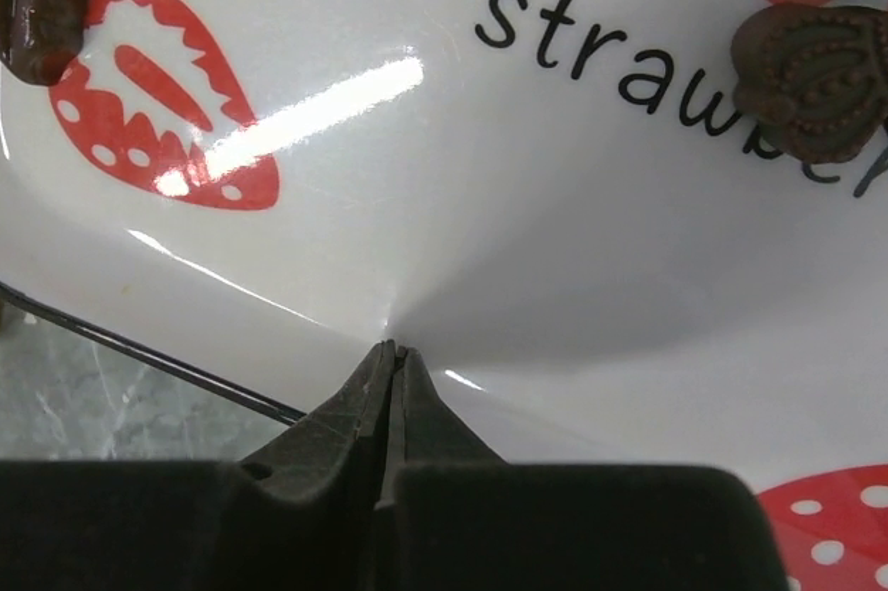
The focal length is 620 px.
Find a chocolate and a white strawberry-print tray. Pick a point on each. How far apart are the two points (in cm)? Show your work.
Chocolate: at (822, 67), depth: about 9.9 cm
White strawberry-print tray: at (363, 145), depth: about 13.4 cm
Gap in the image plane: about 7.8 cm
Depth gap = 13.4 - 9.9 = 3.5 cm
Total distance = sqrt(gap in the image plane^2 + depth gap^2) = sqrt(7.8^2 + 3.5^2) = 8.5 cm
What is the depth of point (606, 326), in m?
0.141
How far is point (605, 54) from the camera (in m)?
0.118
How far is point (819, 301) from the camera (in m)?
0.130
